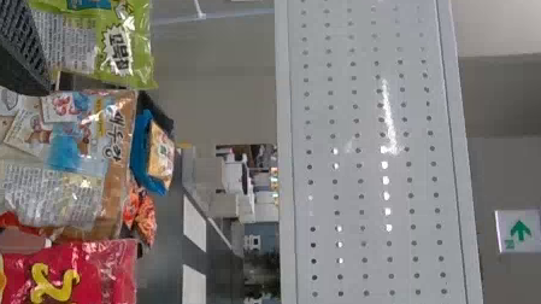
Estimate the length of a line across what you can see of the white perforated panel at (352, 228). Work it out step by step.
True size ≈ 18.8 cm
Edge pixels: (280, 231), (475, 225)
Size in the image = √((475 - 280)² + (231 - 225)²) = 195 px
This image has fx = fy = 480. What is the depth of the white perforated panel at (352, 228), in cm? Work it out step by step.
Distance from the camera = focal length × true size / size in the image = 480 × 18.8 / 195 = 46.3 cm
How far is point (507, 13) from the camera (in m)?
1.65
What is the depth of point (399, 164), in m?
0.47
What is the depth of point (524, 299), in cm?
234.6
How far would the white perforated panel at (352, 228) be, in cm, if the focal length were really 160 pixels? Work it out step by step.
Distance from the camera = focal length × true size / size in the image = 160 × 18.8 / 195 = 15.4 cm
